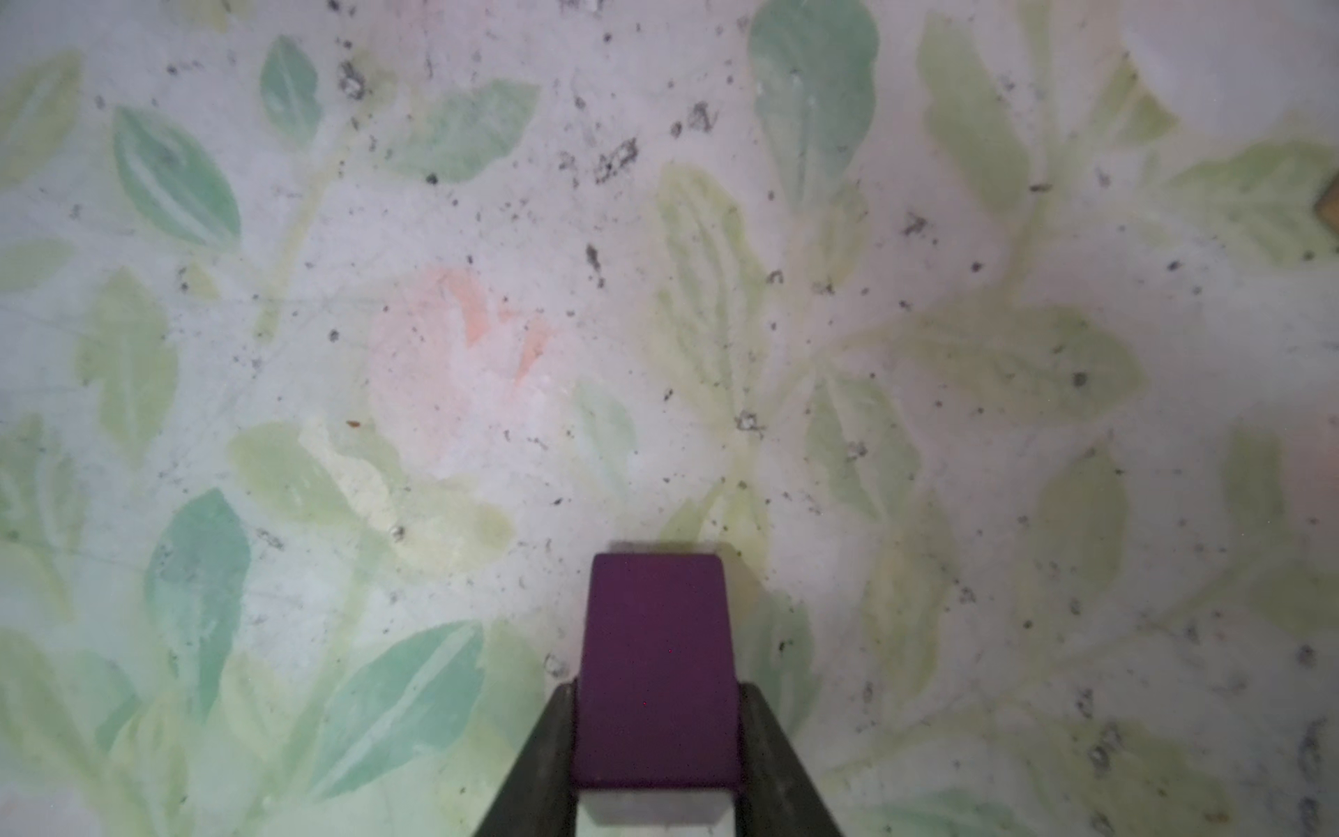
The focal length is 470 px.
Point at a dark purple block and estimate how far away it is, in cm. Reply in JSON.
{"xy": [657, 690], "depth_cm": 8.7}
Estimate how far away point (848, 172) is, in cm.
10.9
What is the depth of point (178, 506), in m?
0.108
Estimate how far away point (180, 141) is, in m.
0.106
